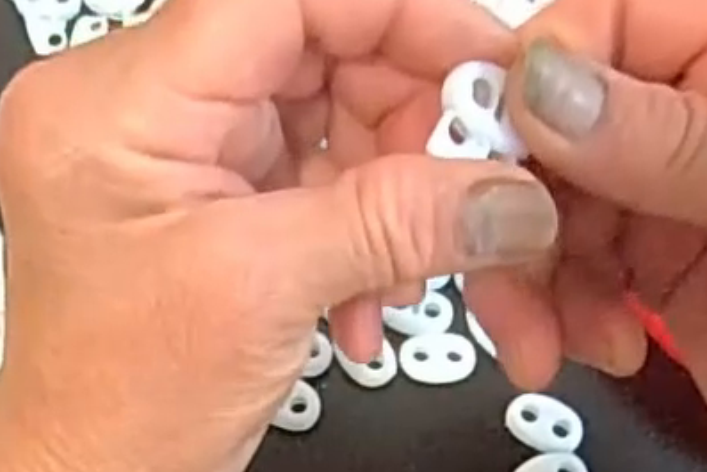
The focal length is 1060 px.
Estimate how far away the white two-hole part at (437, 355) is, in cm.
32.1
